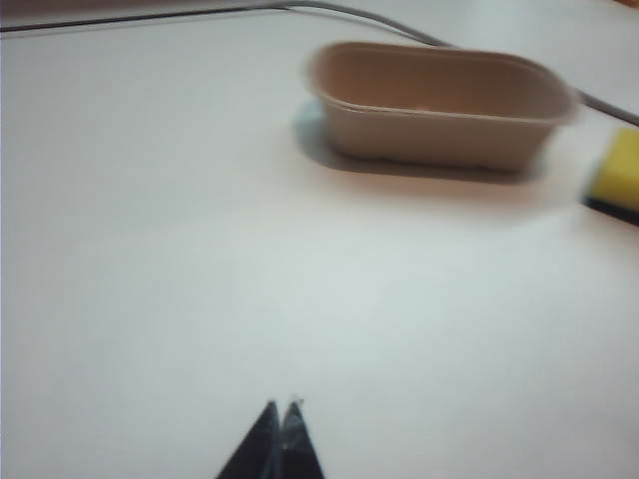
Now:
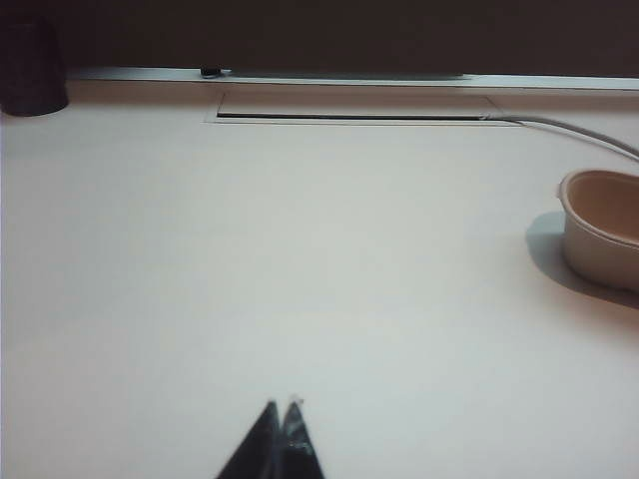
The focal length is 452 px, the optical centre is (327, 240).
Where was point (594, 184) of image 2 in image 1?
[343, 57]
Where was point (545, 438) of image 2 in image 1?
[302, 317]
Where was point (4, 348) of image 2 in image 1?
out of view
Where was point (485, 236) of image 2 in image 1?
[250, 132]
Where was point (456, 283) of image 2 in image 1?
[217, 188]
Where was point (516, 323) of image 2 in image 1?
[278, 214]
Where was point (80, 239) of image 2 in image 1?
out of view
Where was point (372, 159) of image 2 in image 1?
[122, 68]
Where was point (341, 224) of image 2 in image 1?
[81, 148]
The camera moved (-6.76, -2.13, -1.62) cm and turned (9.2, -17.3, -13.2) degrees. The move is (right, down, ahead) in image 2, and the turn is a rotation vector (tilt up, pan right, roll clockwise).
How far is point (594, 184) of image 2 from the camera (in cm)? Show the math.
In image 1: (343, 57)
Lens distortion: small
Without the rotation = (343, 57) rotated by (-9.2, 17.3, 13.2) degrees = (515, 152)
Parallax in x = 515 - 594 = -79 px
Pixels from centre = 515 - 327 = 188 px
Depth = (focal length * move right - pixels from centre * move ahead) / parallax = (452 * (-6.76) - 188 * (-1.62)) / (-79) = (-3055.52 - (-304.56)) / (-79) = -2750.96 / (-79) = 34.8 cm
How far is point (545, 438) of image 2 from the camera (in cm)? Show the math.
In image 1: (302, 317)
Lens distortion: small
Without the rotation = (302, 317) rotated by (-9.2, 17.3, 13.2) degrees = (414, 405)
Parallax in x = 414 - 545 = -131 px
Pixels from centre = 414 - 327 = 87 px
Depth = (focal length * move right - pixels from centre * move ahead) / parallax = (452 * (-6.76) - 87 * (-1.62)) / (-131) = (-3055.52 - (-140.94)) / (-131) = -2914.58 / (-131) = 22.2 cm
